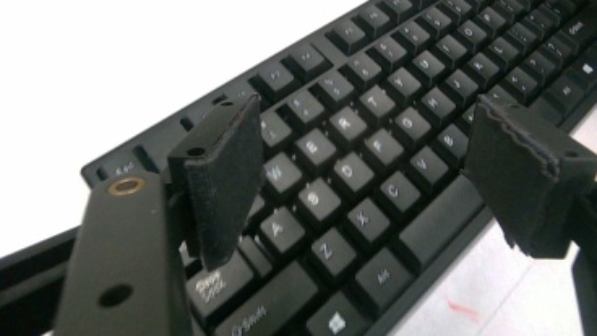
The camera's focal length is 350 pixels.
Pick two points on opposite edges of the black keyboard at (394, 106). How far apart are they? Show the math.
Physical span ≈ 13.1 cm
Edges: (340, 16), (473, 239)
Span in the image = √((473 − 340)² + (239 − 16)²) = 260 px
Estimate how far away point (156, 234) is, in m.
0.062
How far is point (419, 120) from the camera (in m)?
0.164
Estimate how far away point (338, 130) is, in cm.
15.7
